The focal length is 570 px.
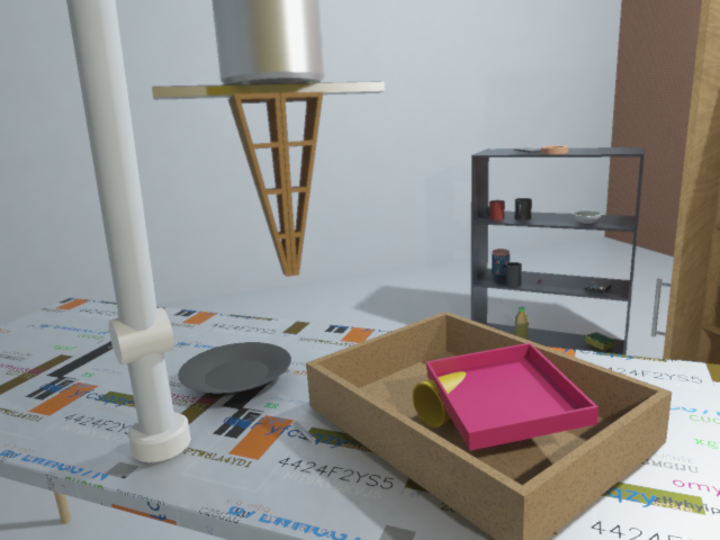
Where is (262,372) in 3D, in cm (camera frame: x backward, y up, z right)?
(-99.2, -18.0, -17.0)

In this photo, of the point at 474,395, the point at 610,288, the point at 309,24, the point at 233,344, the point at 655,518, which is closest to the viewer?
the point at 309,24

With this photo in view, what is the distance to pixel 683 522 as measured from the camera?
60.9cm

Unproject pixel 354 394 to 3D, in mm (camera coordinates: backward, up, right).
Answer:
(-766, -168, -7)

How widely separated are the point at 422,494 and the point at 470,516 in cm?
6.9

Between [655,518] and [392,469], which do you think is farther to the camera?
[392,469]

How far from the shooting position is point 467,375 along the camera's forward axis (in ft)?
2.708

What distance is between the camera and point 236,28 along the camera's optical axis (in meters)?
0.284

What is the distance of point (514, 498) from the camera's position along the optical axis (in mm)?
564

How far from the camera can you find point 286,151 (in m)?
0.312

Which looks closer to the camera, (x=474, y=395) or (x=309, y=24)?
(x=309, y=24)

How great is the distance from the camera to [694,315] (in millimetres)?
1432

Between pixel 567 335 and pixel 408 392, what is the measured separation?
2.118 m

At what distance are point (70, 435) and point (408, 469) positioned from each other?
0.508 m

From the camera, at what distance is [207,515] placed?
662mm

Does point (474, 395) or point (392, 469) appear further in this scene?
point (474, 395)

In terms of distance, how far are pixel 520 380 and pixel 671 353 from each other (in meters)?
0.683

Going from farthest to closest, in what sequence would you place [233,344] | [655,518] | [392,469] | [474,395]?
1. [233,344]
2. [474,395]
3. [392,469]
4. [655,518]

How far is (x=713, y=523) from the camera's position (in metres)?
0.605

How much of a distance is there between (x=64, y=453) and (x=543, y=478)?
0.642m

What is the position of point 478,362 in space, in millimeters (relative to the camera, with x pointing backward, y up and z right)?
(-844, -138, 177)

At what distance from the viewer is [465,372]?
0.832 metres

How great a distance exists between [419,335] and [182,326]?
546 mm
